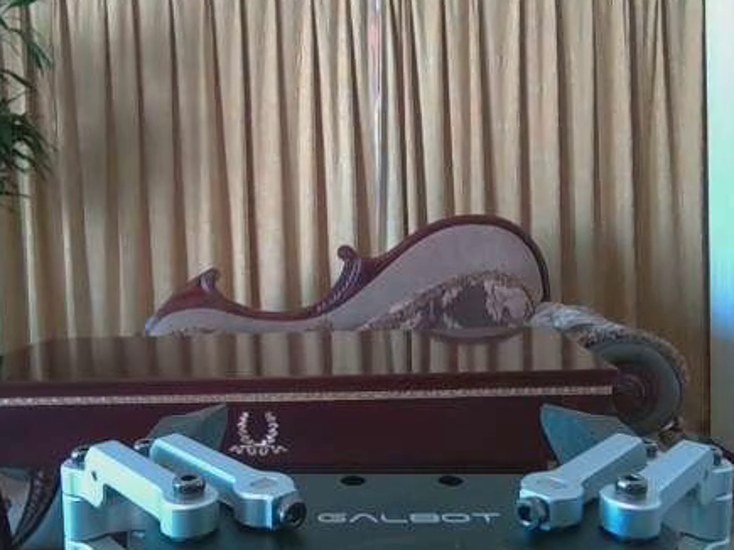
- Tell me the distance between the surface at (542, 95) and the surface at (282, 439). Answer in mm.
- 2579 mm
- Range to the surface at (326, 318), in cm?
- 269 cm
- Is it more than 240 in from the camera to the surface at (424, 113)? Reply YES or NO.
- NO
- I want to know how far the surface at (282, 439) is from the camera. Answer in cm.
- 111 cm
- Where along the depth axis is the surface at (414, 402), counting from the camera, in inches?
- 43 in
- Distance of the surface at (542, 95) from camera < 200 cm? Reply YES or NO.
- NO
